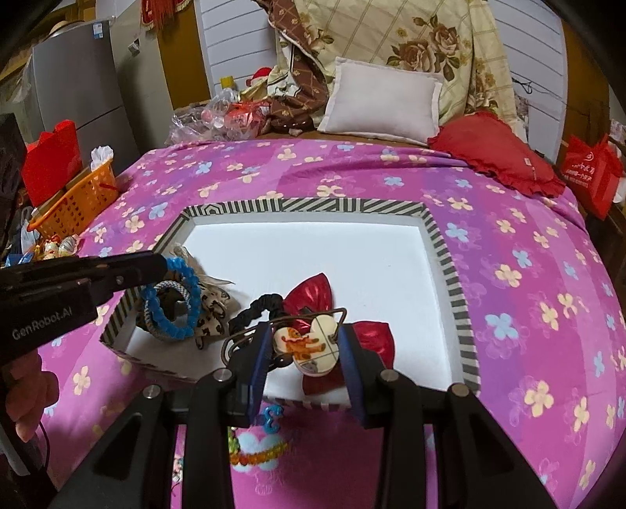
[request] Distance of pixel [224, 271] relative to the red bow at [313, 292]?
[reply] About 114mm apart.
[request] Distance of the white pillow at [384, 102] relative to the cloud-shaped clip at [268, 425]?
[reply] About 852mm apart.
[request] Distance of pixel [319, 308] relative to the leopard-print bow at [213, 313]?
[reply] About 93mm apart.
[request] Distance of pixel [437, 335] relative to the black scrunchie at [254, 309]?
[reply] About 165mm apart.
